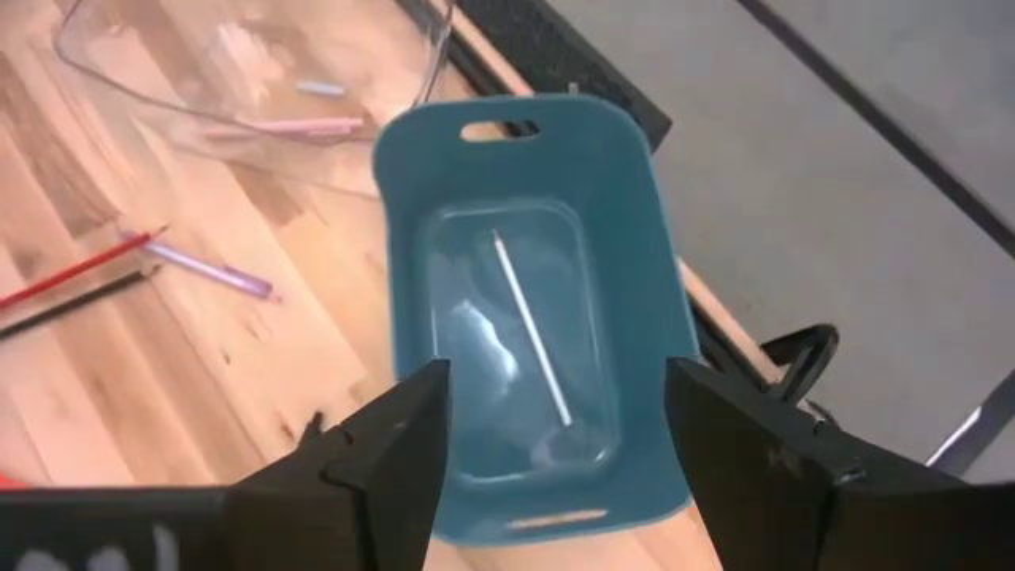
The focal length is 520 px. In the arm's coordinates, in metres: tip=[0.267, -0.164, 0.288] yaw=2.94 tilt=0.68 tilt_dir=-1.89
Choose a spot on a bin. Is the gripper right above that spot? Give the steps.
Bin: at (651, 302)
Spot straight below the gripper: (485, 435)
Offset right in the image: about 0.111 m
Offset up in the image: about 0.087 m
Image right, in the arm's axes = (cos(yaw), sin(yaw)) = (cos(2.94), sin(2.94)) = (-0.980, 0.200)
Image up, in the arm's axes = (-sin(yaw), cos(yaw)) = (-0.200, -0.980)
Move = offset right * image right + offset up * image up = 0.111 * (-0.980, 0.200) + 0.087 * (-0.200, -0.980) = (-0.126, -0.063) m
New position = tip + move = (0.267, -0.164) + (-0.126, -0.063) = (0.141, -0.227) m
Distance to move = sqrt((-0.126)^2 + (-0.063)^2) = 0.141 m
Lined up (within 0.02 m)? 0.141 >= 0.02, so no
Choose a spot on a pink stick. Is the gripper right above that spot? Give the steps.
Pink stick: at (294, 124)
Spot straight below the gripper: (485, 435)
Offset right in the image: about -0.176 m
Offset up in the image: about 0.269 m
Image right, in the arm's axes = (cos(yaw), sin(yaw)) = (cos(2.94), sin(2.94)) = (-0.980, 0.200)
Image up, in the arm's axes = (-sin(yaw), cos(yaw)) = (-0.200, -0.980)
Move = offset right * image right + offset up * image up = -0.176 * (-0.980, 0.200) + 0.269 * (-0.200, -0.980) = (0.119, -0.299) m
New position = tip + move = (0.267, -0.164) + (0.119, -0.299) = (0.386, -0.463) m
Distance to move = sqrt(0.119^2 + (-0.299)^2) = 0.322 m
Lined up (within 0.02 m)? 0.322 >= 0.02, so no
